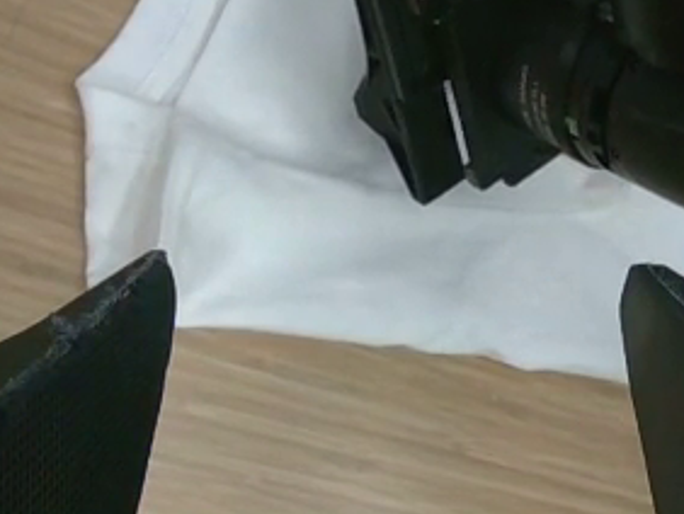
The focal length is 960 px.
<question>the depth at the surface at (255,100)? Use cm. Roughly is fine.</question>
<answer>about 41 centimeters</answer>
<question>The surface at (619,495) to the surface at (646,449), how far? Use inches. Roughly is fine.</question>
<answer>about 13 inches</answer>
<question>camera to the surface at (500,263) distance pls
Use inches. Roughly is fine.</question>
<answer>about 17 inches</answer>
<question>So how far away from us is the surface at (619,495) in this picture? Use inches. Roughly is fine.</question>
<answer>about 18 inches</answer>
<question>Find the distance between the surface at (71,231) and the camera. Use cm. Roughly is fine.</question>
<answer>about 38 centimeters</answer>
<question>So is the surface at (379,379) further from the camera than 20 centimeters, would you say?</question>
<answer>yep</answer>
